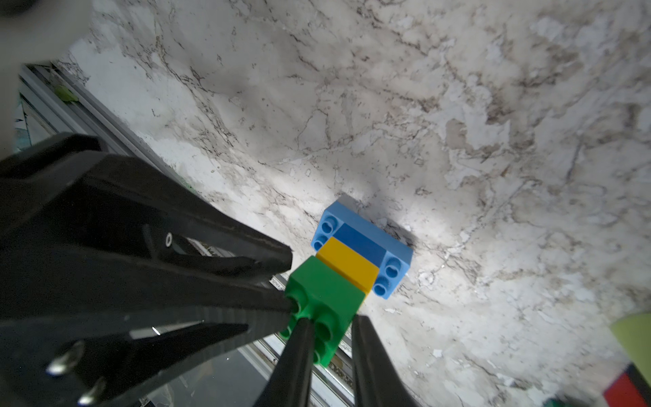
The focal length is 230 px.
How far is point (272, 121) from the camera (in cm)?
17.5
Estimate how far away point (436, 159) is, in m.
0.134
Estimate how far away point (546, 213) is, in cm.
11.9
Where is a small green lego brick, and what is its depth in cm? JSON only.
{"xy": [326, 298], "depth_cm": 8.9}
